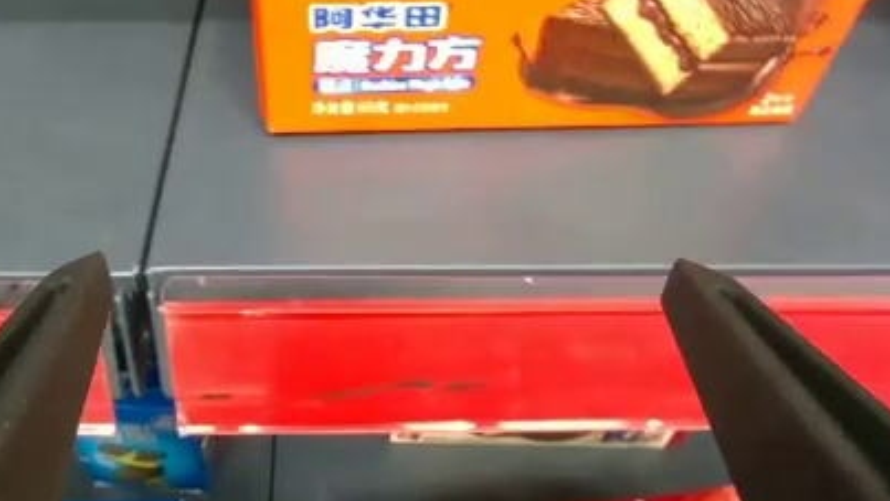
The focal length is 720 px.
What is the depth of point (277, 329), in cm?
19.4
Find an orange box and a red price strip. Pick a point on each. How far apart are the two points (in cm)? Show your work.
Orange box: pixel (555, 16), depth ≈ 20.2 cm
Red price strip: pixel (389, 365), depth ≈ 19.9 cm
Difference in the image plane ≈ 10.8 cm
Depth difference = 20.2 − 19.9 = 0.3 cm
Total distance = √(difference in the image plane² + depth difference²) = √(10.8² + 0.3²) = 10.8 cm
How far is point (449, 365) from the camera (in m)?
0.199
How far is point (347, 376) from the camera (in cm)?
20.1
